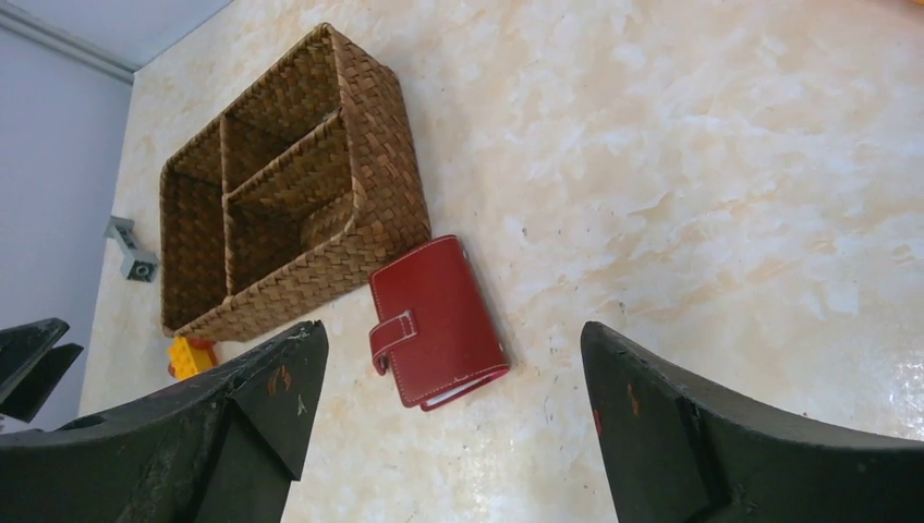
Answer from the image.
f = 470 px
Would the NumPy slice img[:, :img.shape[1] // 2] include the orange-yellow toy block seen at (191, 353)?
Answer:
Yes
Which half of a non-mirrored copy of this photo contains the orange-yellow toy block seen at (191, 353), left or right?
Answer:
Left
